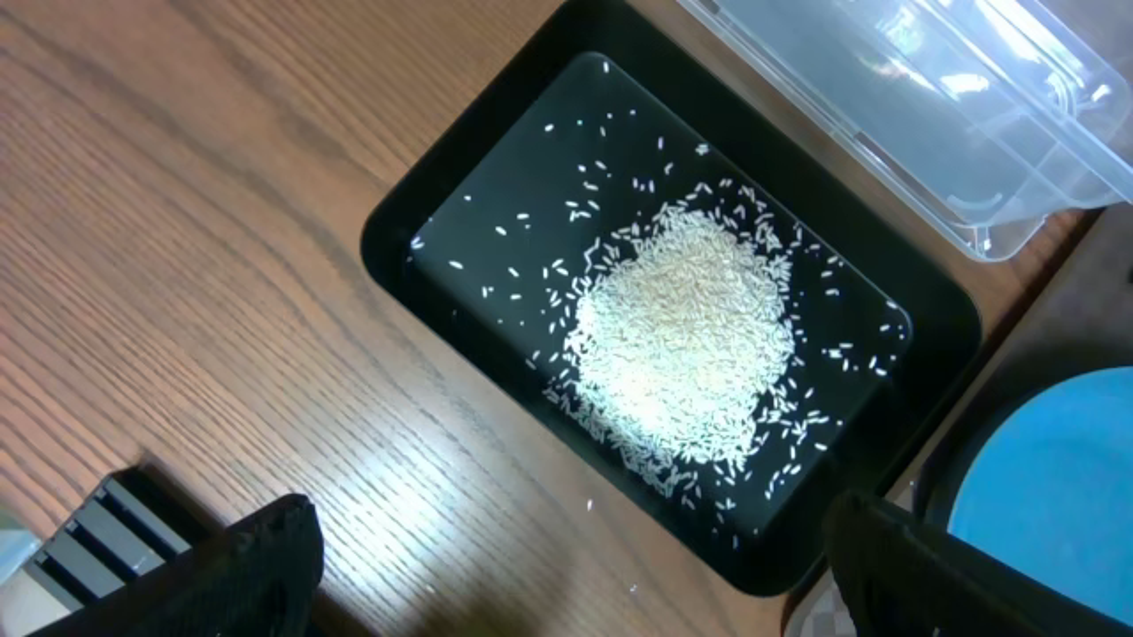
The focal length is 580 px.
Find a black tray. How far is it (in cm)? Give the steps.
Location: (560, 85)
Endpoints: (467, 111), (894, 478)
Size in the image = √((894 - 467)² + (478 - 111)²) = 563 px
Physical size ≈ 28.8 cm
Depth = focal length · physical size / size in the image = 580 · 28.8 / 563 = 29.7 cm
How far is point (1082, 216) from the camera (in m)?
0.33
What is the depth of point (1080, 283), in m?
0.33
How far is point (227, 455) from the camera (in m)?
0.30
